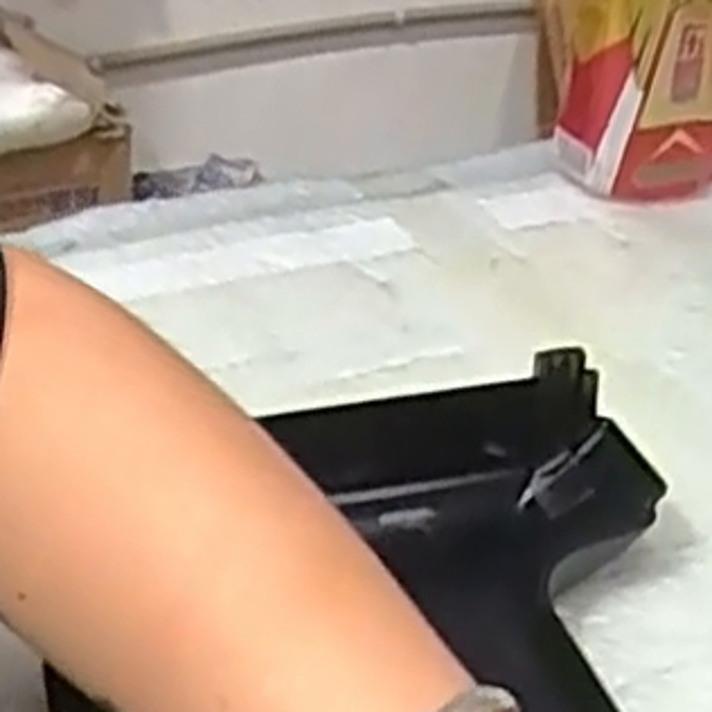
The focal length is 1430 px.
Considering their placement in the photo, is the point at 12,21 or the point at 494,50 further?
the point at 494,50

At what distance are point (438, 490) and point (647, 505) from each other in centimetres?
6.2

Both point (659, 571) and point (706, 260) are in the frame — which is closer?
point (659, 571)

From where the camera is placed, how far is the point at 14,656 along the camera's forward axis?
1.307ft

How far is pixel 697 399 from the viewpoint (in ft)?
1.75

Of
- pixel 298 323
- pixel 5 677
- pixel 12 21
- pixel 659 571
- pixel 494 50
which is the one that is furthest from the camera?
pixel 494 50

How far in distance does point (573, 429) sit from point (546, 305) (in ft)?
0.44

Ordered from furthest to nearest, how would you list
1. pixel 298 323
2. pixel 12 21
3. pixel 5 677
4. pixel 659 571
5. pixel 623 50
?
pixel 12 21
pixel 623 50
pixel 298 323
pixel 659 571
pixel 5 677

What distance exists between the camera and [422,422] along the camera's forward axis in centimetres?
45.3

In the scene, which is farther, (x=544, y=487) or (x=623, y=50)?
(x=623, y=50)

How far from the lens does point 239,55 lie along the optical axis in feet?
6.62

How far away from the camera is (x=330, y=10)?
6.634ft

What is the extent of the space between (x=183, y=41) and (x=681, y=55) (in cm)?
137.2

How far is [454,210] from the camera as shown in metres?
0.67

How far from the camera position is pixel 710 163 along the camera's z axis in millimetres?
684

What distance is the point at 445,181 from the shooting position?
707 mm

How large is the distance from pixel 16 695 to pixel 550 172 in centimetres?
40.4

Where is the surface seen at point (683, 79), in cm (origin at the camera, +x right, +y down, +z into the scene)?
(14.3, -12.2, 65.5)

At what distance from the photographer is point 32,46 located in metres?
1.75

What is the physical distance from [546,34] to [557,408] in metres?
1.79

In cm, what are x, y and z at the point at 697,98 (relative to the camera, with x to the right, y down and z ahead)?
(15.1, -11.5, 66.1)

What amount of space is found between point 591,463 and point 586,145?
263mm

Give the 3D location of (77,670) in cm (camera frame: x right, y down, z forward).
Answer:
(-5.6, 6.3, 28.4)
